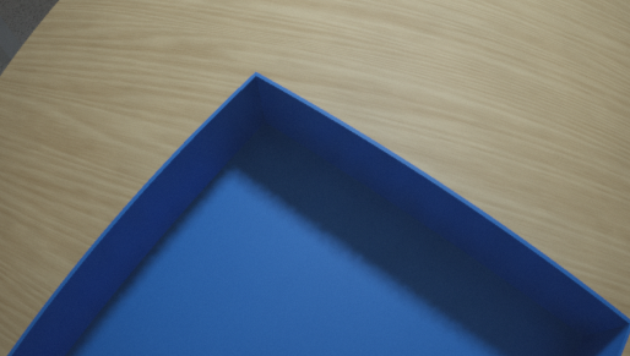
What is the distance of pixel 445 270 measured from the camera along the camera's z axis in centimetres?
21.5

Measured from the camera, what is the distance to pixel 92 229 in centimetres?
23.1

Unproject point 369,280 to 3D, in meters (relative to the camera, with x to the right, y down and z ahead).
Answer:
(0.028, 0.053, 0.213)

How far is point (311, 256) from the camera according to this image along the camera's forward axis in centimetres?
22.0

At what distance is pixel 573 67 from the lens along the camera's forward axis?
28.9 centimetres

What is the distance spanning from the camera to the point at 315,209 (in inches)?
9.13

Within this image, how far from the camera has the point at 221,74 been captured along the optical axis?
28.3cm

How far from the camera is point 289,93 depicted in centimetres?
21.4

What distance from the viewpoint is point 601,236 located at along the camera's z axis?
225 millimetres

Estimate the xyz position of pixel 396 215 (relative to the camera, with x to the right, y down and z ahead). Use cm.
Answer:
(4.5, 2.1, 23.0)

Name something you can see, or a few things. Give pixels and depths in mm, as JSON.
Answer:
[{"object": "tray", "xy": [309, 323], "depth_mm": 204}]

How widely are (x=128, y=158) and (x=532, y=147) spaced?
0.263m
